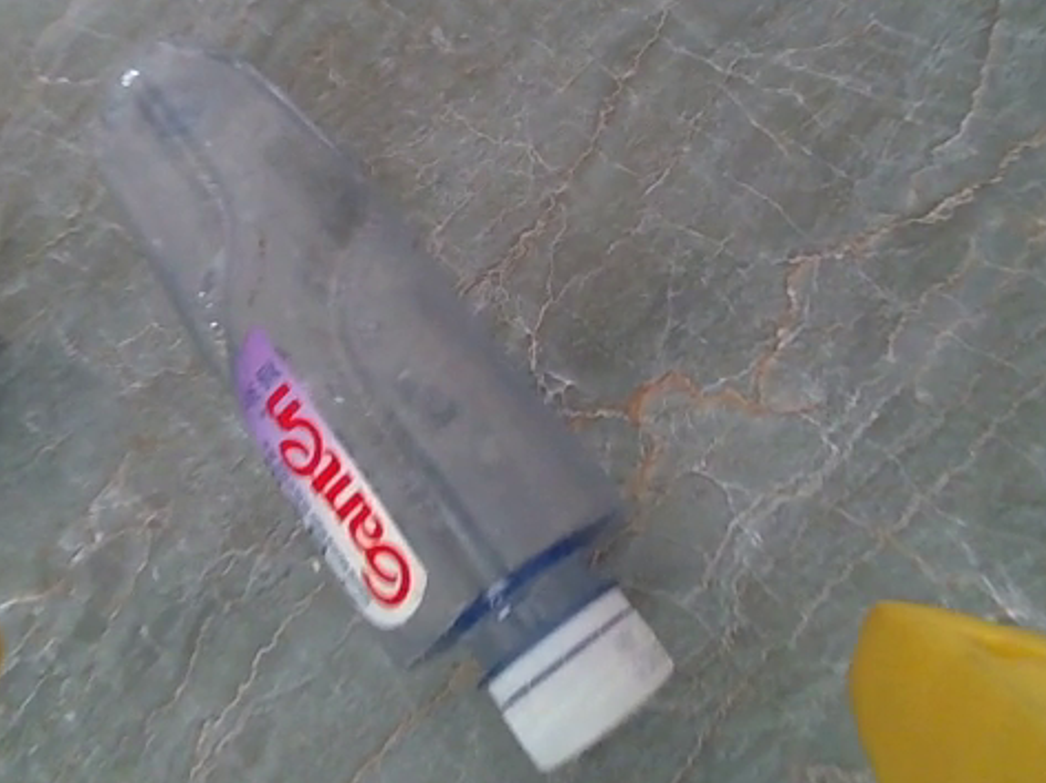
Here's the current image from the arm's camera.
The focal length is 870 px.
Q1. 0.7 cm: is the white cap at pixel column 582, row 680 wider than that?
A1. yes

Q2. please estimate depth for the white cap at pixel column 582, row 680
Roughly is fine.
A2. About 6 in.

